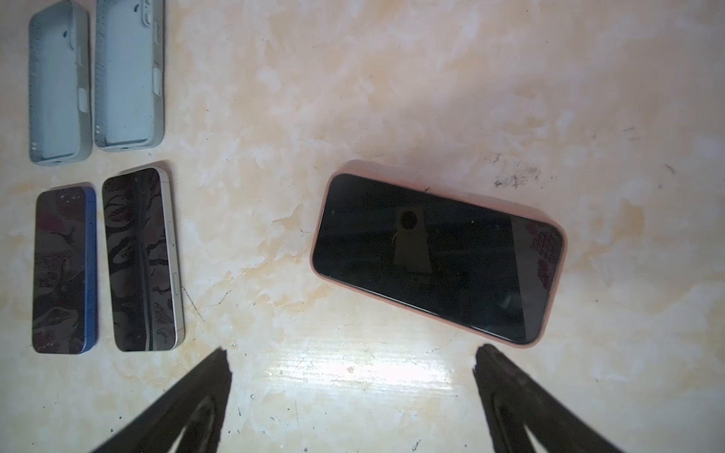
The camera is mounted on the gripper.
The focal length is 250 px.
For the pink phone case at x=551, y=290 to be centred across the width of the image, it must move to the left.
The gripper backs away from the dark-screened phone at x=431, y=259 by moving to the left.
